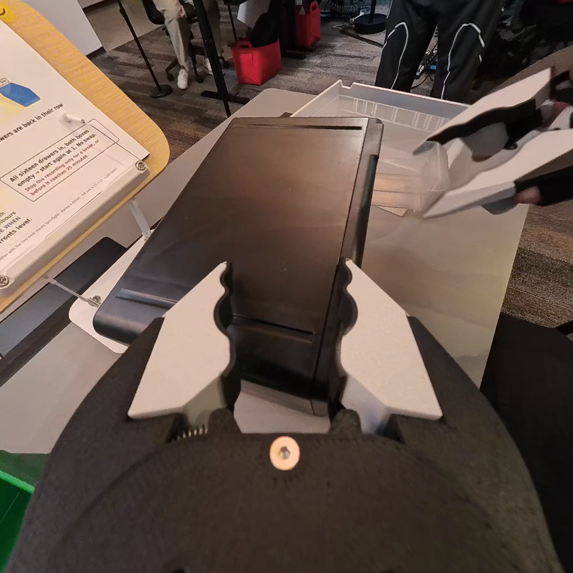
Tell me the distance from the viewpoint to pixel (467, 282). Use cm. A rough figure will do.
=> 37 cm
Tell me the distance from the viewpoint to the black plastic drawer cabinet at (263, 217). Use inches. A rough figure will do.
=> 7 in
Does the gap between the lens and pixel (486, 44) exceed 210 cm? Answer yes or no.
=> No
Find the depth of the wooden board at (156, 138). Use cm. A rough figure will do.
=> 34 cm
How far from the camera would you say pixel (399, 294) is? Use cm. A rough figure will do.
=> 37 cm
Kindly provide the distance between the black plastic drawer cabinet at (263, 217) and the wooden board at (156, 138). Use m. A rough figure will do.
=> 0.28 m
